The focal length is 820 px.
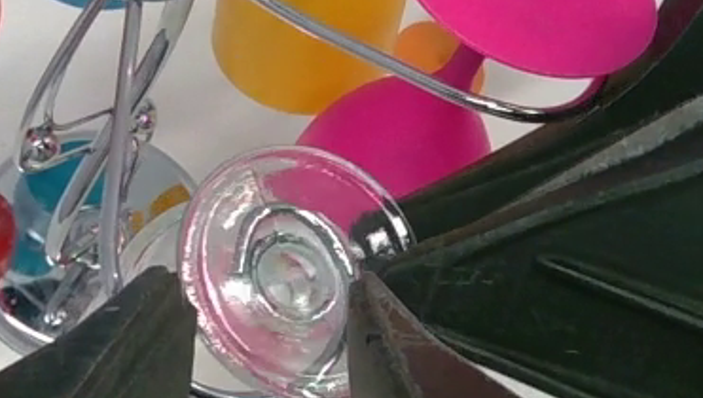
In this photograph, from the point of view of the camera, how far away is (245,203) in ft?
0.535

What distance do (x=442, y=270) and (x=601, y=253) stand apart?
3.2 centimetres

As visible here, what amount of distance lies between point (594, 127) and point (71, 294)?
35.2 cm

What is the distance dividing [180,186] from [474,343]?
370 mm

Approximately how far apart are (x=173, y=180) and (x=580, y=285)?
1.247 feet

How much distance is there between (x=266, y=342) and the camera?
0.154 meters

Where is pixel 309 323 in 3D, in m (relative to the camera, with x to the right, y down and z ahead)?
(-0.008, 0.024, 0.158)

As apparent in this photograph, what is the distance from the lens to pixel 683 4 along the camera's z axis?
21.4 centimetres

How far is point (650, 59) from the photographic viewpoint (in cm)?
21.1

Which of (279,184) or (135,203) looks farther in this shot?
(135,203)

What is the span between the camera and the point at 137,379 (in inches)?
4.05

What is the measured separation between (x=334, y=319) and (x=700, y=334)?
73 mm

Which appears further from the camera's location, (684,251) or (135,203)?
(135,203)

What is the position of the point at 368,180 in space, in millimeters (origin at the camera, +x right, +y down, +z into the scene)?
(3, -4, 179)

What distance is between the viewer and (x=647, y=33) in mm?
221

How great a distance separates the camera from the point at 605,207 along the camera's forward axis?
0.165 m

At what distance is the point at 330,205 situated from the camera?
6.75 inches

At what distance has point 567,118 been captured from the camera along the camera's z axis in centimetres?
20.9

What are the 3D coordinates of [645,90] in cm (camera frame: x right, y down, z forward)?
(7.1, -2.7, 20.6)

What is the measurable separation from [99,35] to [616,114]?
16.66 inches
